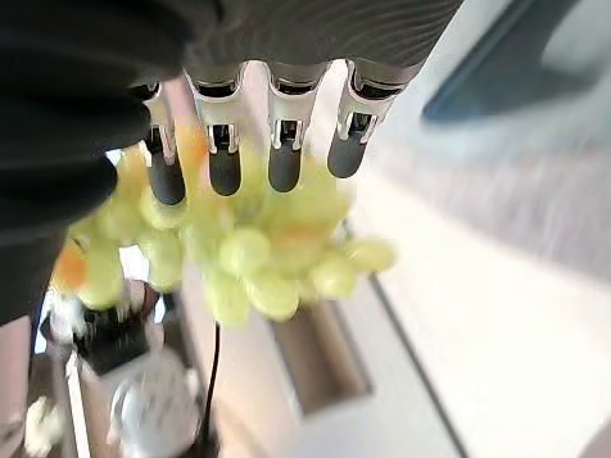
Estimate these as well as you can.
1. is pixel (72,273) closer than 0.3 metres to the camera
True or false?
true
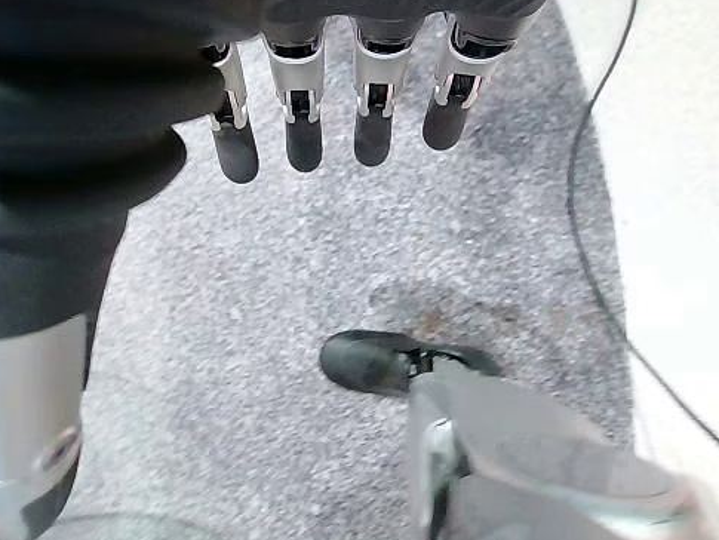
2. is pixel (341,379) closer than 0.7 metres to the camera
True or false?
true
